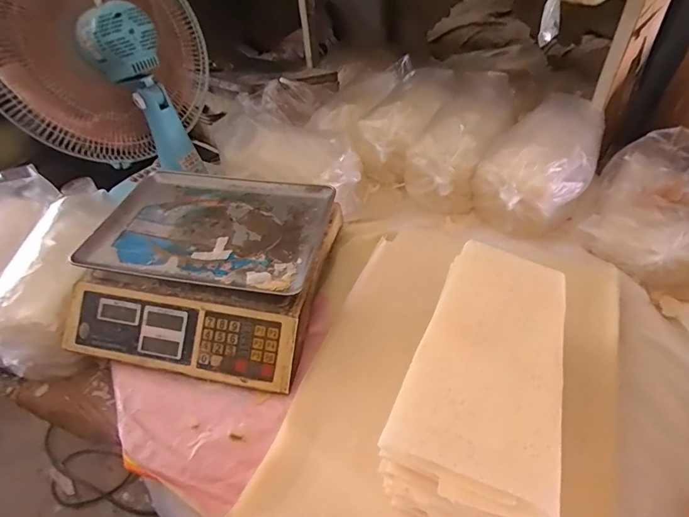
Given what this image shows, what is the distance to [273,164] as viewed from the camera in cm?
77.0

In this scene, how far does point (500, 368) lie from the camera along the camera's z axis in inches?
14.17

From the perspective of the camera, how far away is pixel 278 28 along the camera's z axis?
1412 millimetres

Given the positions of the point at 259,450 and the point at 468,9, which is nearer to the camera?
the point at 259,450

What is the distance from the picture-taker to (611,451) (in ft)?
1.327

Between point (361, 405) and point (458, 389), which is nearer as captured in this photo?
point (458, 389)

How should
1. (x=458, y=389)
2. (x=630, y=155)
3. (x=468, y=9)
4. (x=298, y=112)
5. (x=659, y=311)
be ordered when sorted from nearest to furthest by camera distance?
1. (x=458, y=389)
2. (x=659, y=311)
3. (x=630, y=155)
4. (x=298, y=112)
5. (x=468, y=9)

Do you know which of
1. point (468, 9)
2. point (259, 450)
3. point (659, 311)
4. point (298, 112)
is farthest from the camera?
point (468, 9)

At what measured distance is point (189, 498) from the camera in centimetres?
45.1

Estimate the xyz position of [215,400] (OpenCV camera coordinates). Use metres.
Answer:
(-0.167, 0.184, 0.527)

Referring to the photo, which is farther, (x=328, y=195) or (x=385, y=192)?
(x=385, y=192)

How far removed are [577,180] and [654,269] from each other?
0.574 feet

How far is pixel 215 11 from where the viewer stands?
42.70 inches

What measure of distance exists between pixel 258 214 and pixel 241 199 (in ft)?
0.176

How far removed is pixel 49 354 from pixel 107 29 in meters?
0.525

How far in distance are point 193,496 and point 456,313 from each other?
35.2 cm

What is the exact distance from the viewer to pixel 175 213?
0.665 m

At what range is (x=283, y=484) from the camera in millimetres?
435

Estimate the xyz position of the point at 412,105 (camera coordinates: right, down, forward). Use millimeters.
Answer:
(134, -303, 810)

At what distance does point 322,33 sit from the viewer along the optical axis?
153.7 cm

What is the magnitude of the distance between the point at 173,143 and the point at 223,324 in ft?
1.809

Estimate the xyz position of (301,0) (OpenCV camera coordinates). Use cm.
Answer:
(-11.4, -68.3, 108.2)

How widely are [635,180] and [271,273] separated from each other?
64.6 cm
